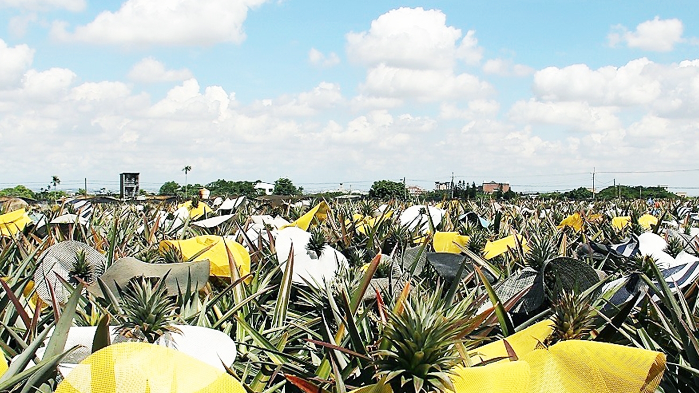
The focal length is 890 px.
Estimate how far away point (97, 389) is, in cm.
166.0
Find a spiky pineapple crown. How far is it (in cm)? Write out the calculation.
Pixel: (422, 345)
Endpoints: (392, 389), (466, 299)
Size in pixels = √((466 − 392)² + (389 − 299)²) = 117 px
Physical size ≈ 22.6 cm
Distance from the camera = focal length × physical size / size in pixels = 890 × 22.6 / 117 = 171.9 cm
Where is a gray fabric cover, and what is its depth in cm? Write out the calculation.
Pixel: (154, 271)
Endpoints: (88, 288), (209, 272)
Size in pixels = √((209 − 88)² + (288 − 272)²) = 122 px
Physical size ≈ 37.8 cm
Distance from the camera = focal length × physical size / size in pixels = 890 × 37.8 / 122 = 275.8 cm
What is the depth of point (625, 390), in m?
1.770
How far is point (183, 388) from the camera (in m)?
1.668
